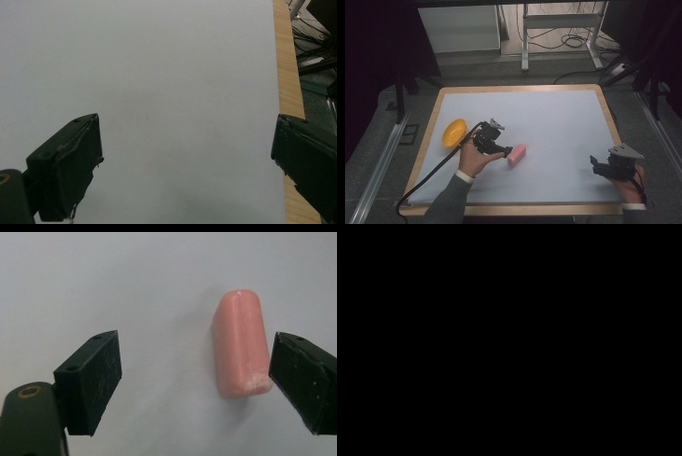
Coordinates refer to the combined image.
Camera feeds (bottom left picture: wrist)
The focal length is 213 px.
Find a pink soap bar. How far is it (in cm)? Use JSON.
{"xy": [242, 345], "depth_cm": 14.5}
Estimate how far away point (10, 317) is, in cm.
19.9
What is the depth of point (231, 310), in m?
0.153
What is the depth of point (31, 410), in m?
0.062
